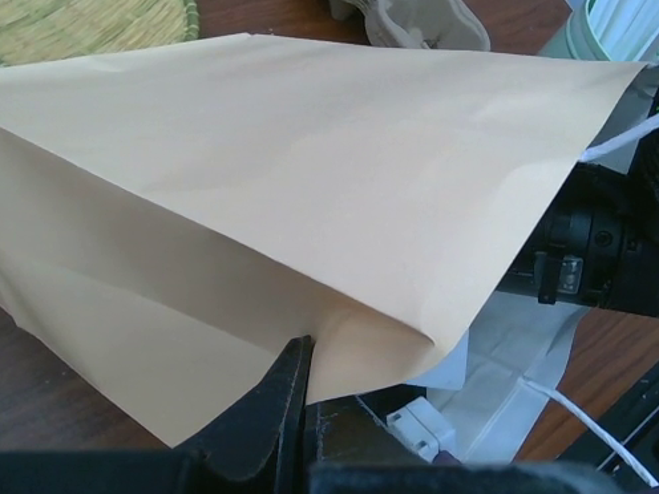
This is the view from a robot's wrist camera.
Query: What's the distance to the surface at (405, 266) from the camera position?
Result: 111 mm
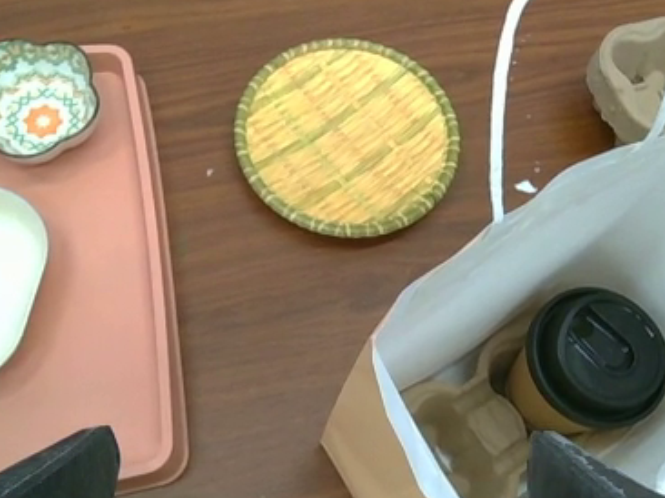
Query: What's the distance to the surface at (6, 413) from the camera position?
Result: 475 mm
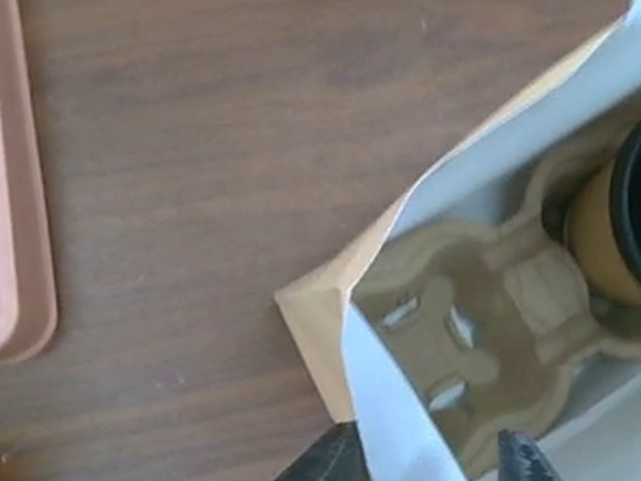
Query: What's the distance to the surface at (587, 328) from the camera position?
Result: 366 mm
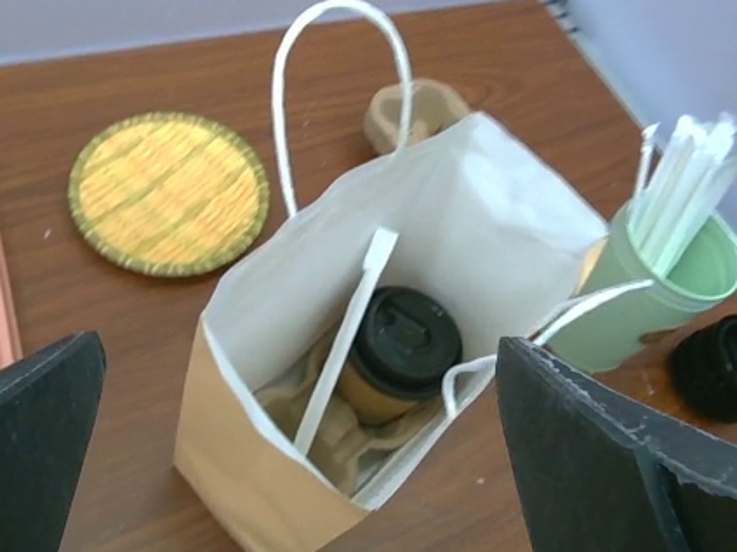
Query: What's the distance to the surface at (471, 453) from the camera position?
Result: 592 mm
